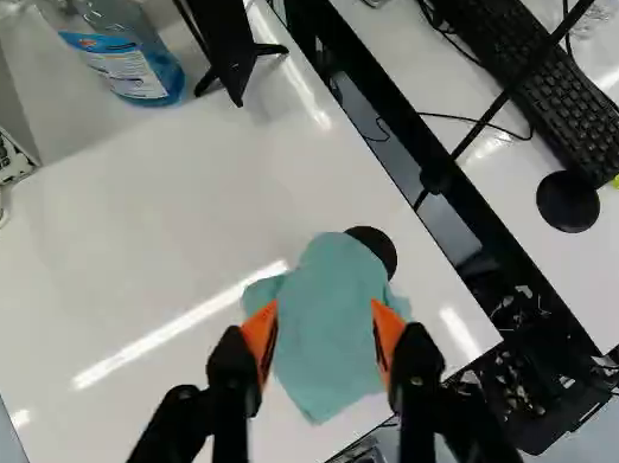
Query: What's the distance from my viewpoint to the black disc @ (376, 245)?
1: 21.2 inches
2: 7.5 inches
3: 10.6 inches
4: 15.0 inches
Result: 4
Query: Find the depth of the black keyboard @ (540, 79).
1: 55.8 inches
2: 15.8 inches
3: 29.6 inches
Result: 2
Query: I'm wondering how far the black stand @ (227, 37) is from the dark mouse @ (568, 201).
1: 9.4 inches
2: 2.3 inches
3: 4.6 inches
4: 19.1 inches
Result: 4
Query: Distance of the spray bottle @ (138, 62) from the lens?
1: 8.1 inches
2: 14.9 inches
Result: 2
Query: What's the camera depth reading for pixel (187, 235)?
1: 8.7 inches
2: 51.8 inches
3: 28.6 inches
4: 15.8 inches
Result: 4
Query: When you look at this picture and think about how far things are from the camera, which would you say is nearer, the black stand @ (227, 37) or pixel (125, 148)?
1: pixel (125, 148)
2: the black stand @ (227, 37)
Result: 2
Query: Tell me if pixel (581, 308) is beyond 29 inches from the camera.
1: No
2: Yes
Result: 1
